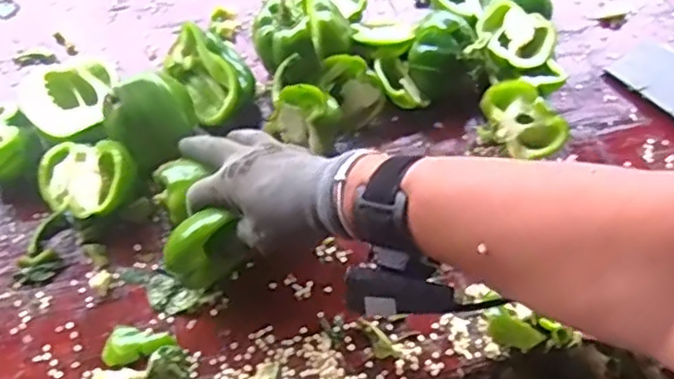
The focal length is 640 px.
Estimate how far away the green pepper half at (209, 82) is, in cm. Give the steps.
Edge pixels: (180, 27), (242, 123)
Actual size ≈ 9.9 cm
Size in pixels = √((242 - 180)² + (123 - 27)²) = 114 px
Depth = focal length × actual size / size in pixels = 640 × 9.9 / 114 = 55.6 cm
